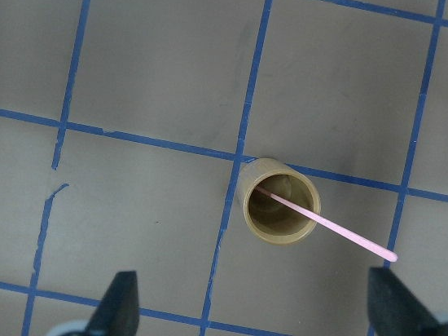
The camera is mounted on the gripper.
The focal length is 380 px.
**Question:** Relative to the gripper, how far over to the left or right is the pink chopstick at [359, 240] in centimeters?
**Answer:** 11.5 cm right.

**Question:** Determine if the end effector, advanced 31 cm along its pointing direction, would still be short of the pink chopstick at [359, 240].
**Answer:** Nope.

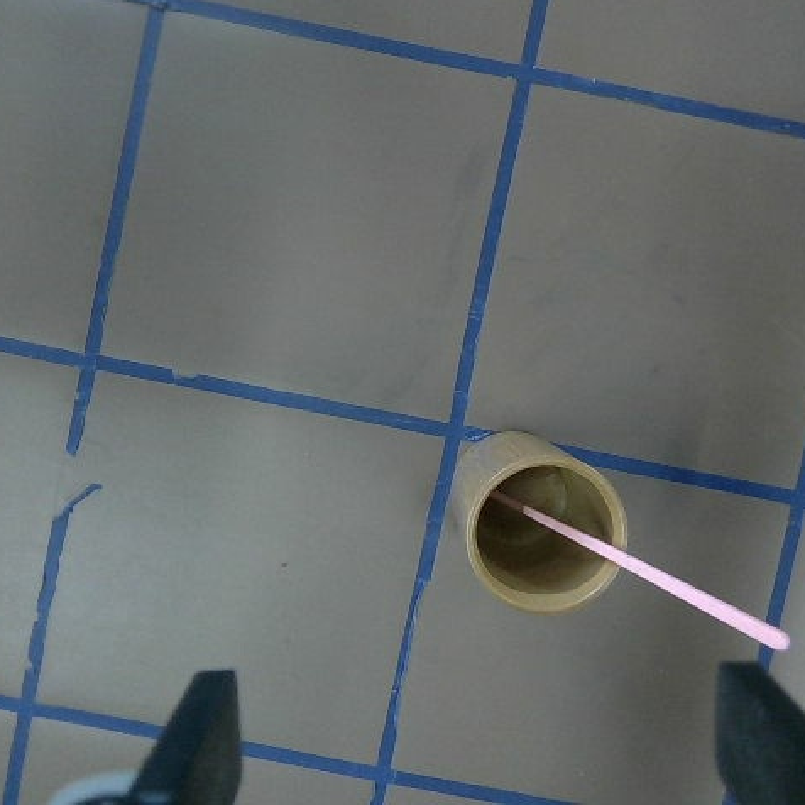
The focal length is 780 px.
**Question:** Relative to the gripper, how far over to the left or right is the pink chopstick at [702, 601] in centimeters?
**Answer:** 11.5 cm right.

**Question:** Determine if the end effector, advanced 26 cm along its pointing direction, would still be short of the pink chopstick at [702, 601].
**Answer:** Nope.

